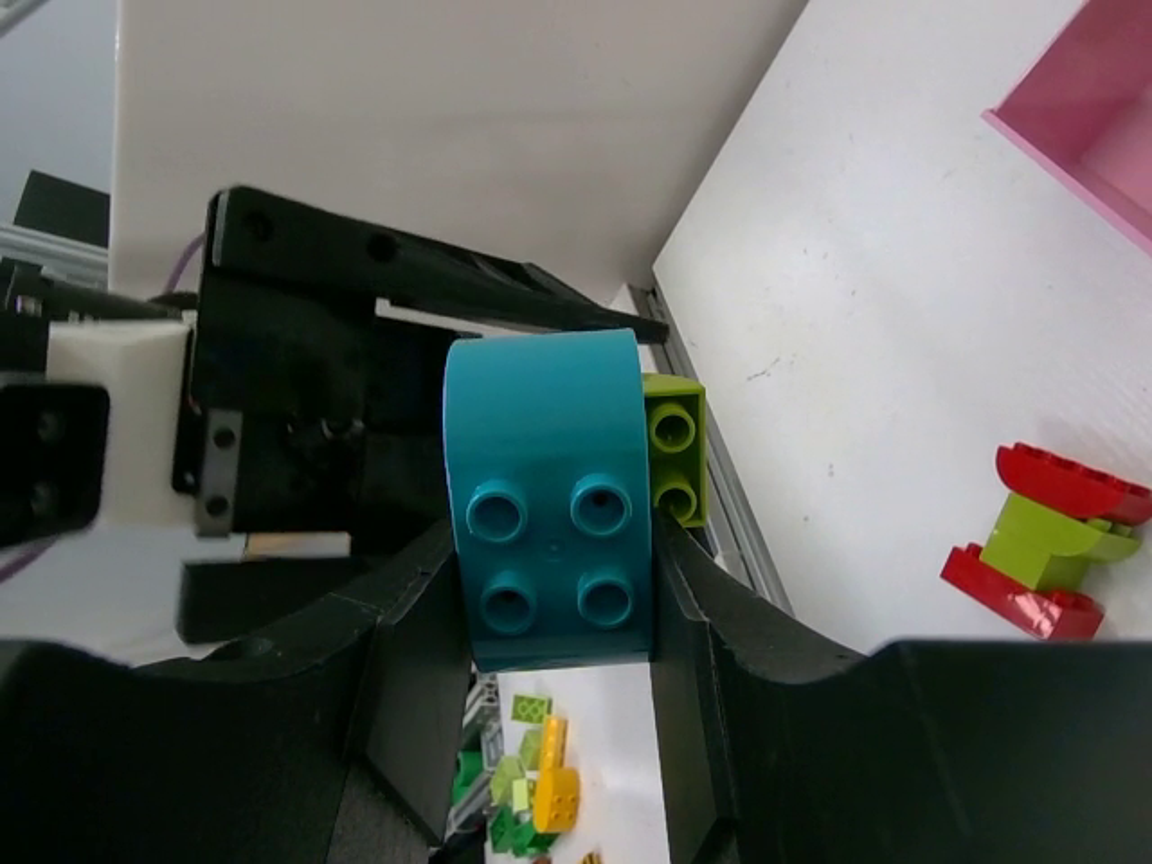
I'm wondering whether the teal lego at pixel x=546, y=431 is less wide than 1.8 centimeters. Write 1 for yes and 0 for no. 0
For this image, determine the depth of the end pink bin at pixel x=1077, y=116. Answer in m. 0.36 meters
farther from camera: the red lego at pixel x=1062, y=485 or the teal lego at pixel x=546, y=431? the red lego
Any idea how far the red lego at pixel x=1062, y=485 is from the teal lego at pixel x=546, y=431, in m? 0.31 meters
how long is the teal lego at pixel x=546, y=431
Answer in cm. 6 centimeters
